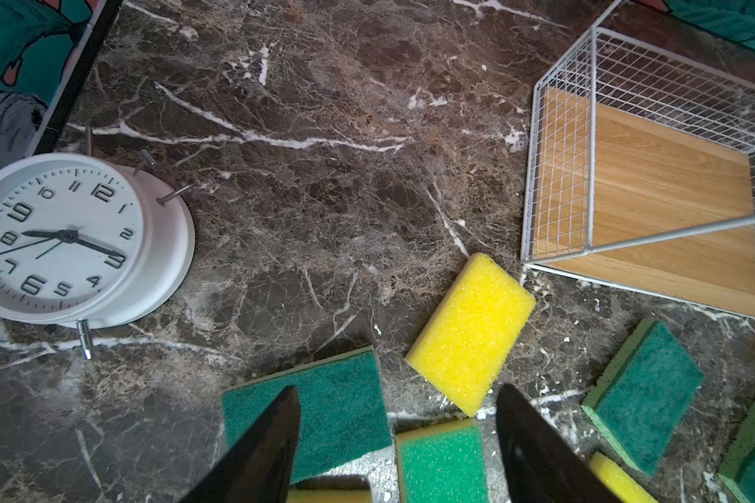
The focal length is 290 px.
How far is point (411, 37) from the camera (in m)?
0.324
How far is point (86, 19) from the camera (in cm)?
30.2
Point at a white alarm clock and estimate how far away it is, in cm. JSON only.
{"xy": [89, 249], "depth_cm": 19.4}
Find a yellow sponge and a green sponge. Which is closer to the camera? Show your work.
Yellow sponge: pixel (463, 344), depth: about 25.3 cm
Green sponge: pixel (344, 429), depth: about 22.5 cm
Compare the depths: 22.5 < 25.3
Closer: green sponge
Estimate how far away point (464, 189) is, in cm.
30.3
